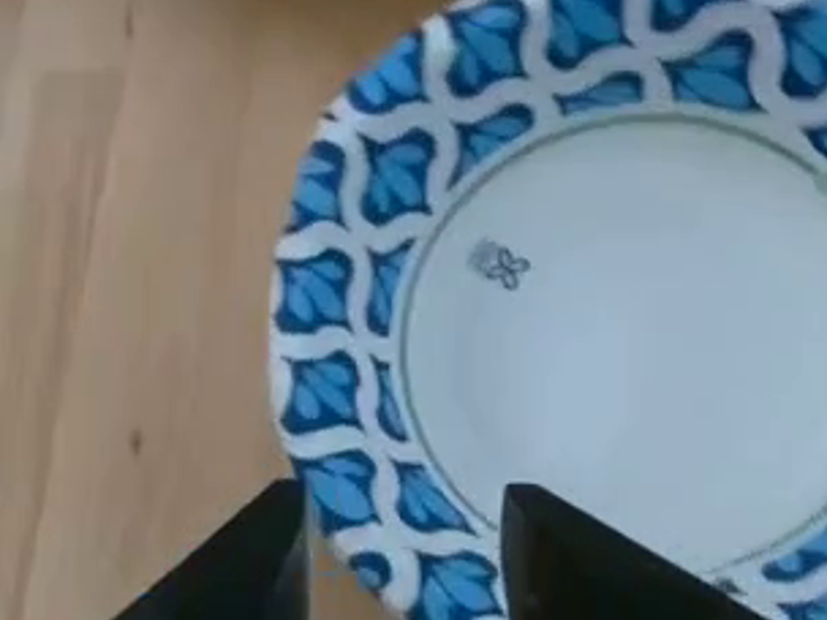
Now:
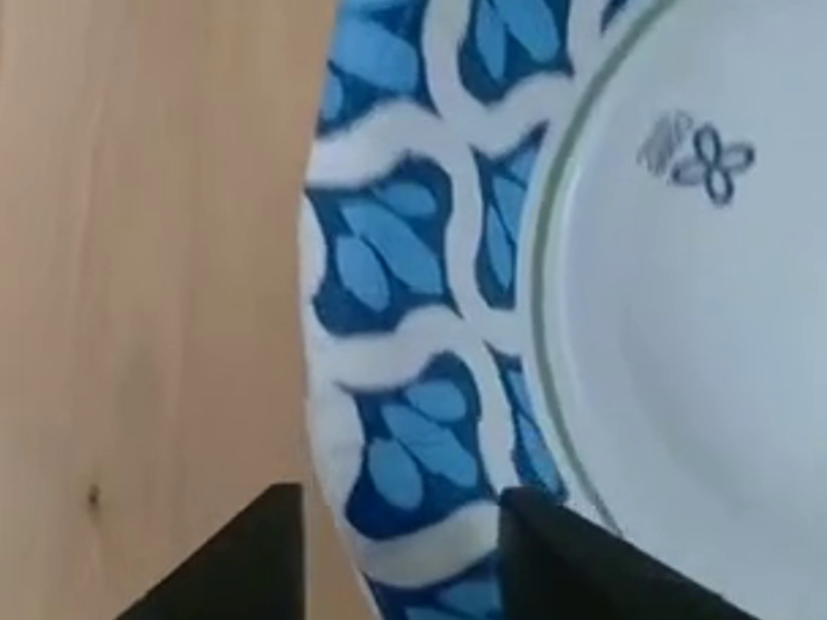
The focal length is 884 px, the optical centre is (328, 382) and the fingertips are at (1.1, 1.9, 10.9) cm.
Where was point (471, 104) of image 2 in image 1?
[367, 225]
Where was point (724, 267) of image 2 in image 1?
[508, 324]
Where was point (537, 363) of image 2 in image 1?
[399, 367]
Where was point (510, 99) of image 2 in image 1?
[390, 224]
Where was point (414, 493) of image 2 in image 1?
[315, 412]
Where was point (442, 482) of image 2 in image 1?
[331, 412]
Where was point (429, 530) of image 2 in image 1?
[321, 432]
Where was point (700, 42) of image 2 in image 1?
[505, 203]
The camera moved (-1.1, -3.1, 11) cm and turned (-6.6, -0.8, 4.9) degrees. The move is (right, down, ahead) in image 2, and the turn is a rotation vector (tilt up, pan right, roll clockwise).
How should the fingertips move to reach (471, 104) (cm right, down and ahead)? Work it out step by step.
Same point in image 1: (367, 225)
Lens distortion: small
With the camera's turn undone = (367, 225) rotated by (6.6, 0.8, -4.9) degrees = (362, 114)
Disparity in x = 362 - 471 = -109 px
Pixels from centre = 362 - 328 = 34 px
Depth = (focal length × move right - pixels from centre × move ahead) / disparity = (884 × (-1.1) - 34 × 11) / (-109) = (-972.4 - 374) / (-109) = -1346.4 / (-109) = 12.4 cm
Right of the camera = (x - centre x) × depth / focal length = (471 - 328) × 12.4 / 884 = 2.0 cm
Down from the camera = (y - centre y) × depth / focal length = (104 - 382) × 12.4 / 884 = -3.9 cm
Offset = (right, down, depth) - fingertips = (2.0, -3.9, 12.4) - (1.1, 1.9, 10.9) = (0.9, -5.8, 1.5) cm
Would the fingertips close on that exact spot? no
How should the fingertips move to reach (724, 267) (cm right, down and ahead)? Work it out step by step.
Same point in image 1: (508, 324)
Lens distortion: small
With the camera's turn undone = (508, 324) rotated by (6.6, 0.8, -4.9) degrees = (514, 204)
Disparity in x = 514 - 724 = -210 px
Pixels from centre = 514 - 328 = 186 px
Depth = (focal length × move right - pixels from centre × move ahead) / disparity = (884 × (-1.1) - 186 × 11) / (-210) = (-972.4 - 2046) / (-210) = -3018.4 / (-210) = 14.4 cm
Right of the camera = (x - centre x) × depth / focal length = (724 - 328) × 14.4 / 884 = 6.5 cm
Down from the camera = (y - centre y) × depth / focal length = (267 - 382) × 14.4 / 884 = -1.9 cm
Offset = (right, down, depth) - fingertips = (6.5, -1.9, 14.4) - (1.1, 1.9, 10.9) = (5.4, -3.8, 3.5) cm
Would the fingertips close on that exact spot? no
